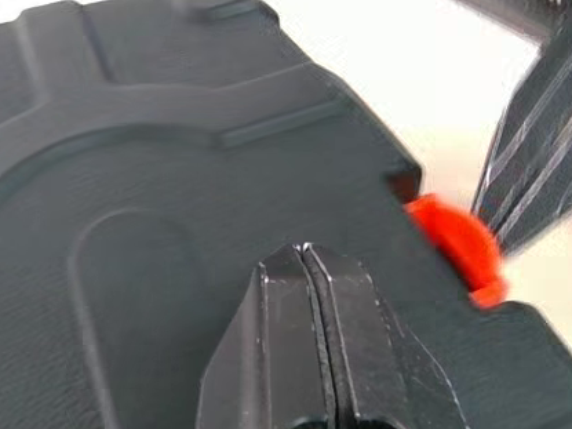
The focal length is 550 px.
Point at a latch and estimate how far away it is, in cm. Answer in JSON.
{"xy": [455, 242], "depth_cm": 11.6}
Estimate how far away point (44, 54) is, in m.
0.16
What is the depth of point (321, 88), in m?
0.15
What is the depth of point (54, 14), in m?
0.17
